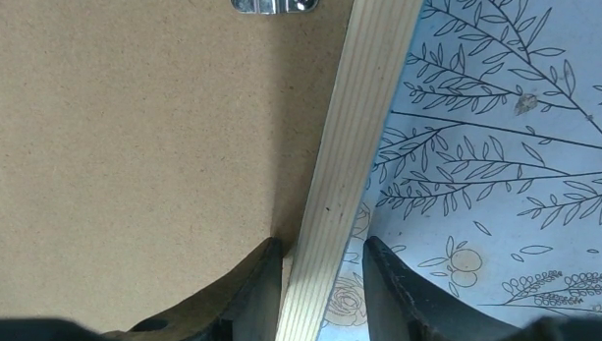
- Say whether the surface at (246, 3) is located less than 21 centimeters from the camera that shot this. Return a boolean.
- true
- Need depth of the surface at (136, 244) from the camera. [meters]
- Roughly 0.171 meters from the viewpoint.
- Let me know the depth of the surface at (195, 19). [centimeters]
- Close to 12.2 centimeters.
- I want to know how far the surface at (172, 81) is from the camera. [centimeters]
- Roughly 13.3 centimeters from the viewpoint.
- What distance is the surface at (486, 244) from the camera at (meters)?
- Roughly 0.135 meters from the viewpoint.
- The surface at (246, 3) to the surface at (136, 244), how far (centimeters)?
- They're about 10.6 centimeters apart.
